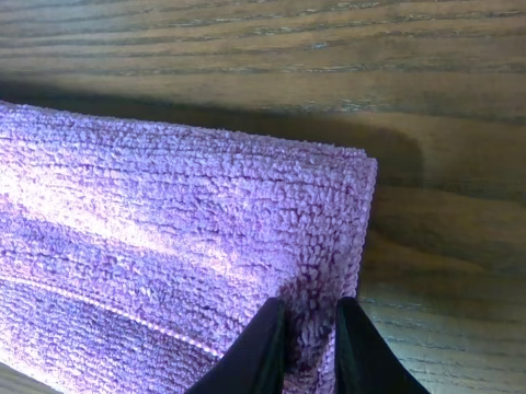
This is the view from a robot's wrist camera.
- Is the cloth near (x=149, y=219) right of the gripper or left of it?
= left
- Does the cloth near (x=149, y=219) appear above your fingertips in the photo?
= yes
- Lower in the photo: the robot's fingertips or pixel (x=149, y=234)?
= the robot's fingertips
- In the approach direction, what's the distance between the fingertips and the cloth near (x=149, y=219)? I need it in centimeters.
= 2.6
